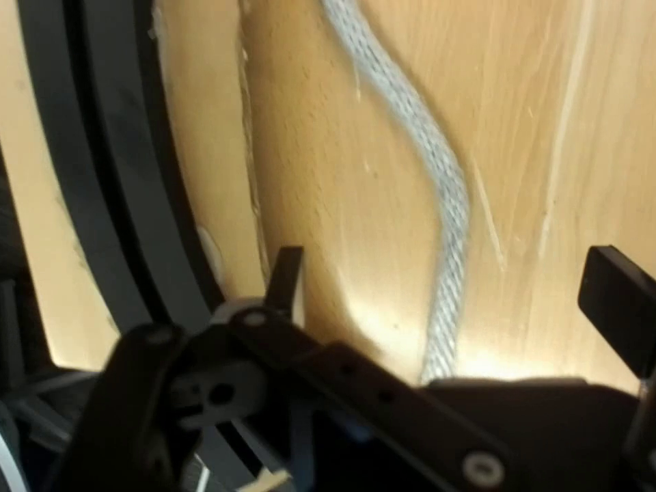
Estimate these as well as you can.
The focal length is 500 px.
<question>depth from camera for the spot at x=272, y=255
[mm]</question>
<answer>356 mm.</answer>
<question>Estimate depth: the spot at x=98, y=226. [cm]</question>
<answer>The spot at x=98, y=226 sits about 29.0 cm away.</answer>
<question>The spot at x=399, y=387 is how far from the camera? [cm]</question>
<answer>8.4 cm or so.</answer>
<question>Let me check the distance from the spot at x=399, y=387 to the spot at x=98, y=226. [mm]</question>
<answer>I get 251 mm.</answer>
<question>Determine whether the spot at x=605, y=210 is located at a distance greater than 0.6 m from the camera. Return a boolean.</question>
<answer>False</answer>
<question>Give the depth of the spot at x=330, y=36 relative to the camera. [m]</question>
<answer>Around 0.297 m.</answer>
